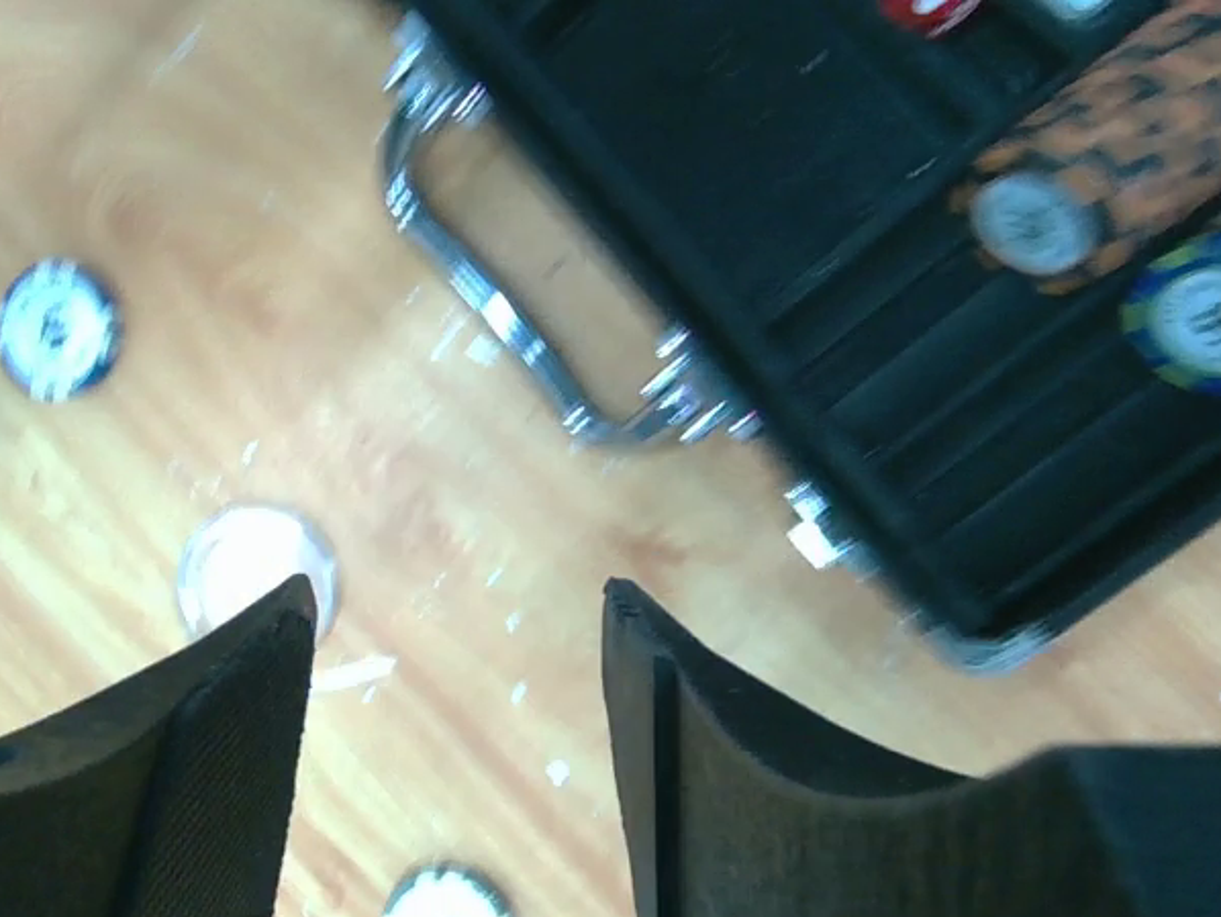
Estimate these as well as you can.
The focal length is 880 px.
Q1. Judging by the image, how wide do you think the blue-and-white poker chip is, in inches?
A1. 1.6 inches

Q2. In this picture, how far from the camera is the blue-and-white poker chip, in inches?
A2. 10.7 inches

